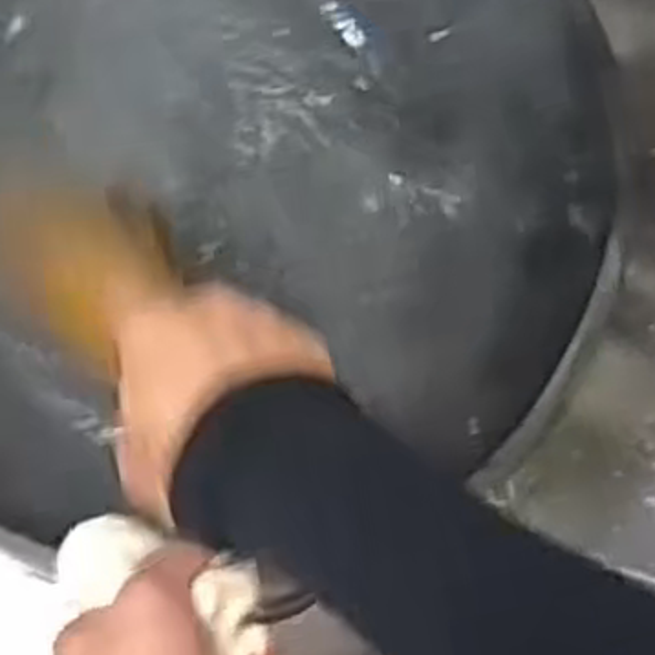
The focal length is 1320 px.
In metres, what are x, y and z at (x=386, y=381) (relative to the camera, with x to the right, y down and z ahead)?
(0.031, 0.028, 0.701)

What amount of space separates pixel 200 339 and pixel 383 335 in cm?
21.7

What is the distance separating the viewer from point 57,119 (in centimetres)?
78.5

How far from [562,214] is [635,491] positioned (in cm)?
20.3

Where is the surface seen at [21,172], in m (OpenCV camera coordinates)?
(-0.166, -0.084, 0.707)

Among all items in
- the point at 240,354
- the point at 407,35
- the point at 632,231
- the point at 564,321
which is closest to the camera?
the point at 240,354

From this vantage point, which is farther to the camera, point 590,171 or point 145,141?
point 145,141

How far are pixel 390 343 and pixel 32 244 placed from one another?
0.201 m

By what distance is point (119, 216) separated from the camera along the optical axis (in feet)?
2.416

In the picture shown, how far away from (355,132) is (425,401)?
0.641 feet

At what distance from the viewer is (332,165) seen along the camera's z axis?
2.618 feet

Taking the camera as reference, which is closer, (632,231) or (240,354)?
(240,354)

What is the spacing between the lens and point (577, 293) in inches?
26.41

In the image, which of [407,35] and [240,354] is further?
[407,35]

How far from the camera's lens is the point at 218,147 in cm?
80.5

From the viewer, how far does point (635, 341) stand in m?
0.853

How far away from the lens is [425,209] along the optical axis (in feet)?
2.553

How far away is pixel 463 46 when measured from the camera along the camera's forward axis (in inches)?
30.11

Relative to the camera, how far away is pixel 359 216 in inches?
31.28

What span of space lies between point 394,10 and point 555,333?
0.769 feet

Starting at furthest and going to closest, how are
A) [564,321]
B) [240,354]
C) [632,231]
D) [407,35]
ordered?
[632,231]
[407,35]
[564,321]
[240,354]

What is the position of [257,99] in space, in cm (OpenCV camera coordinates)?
(-4.3, -14.1, 80.1)

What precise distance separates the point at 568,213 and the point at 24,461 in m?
0.313
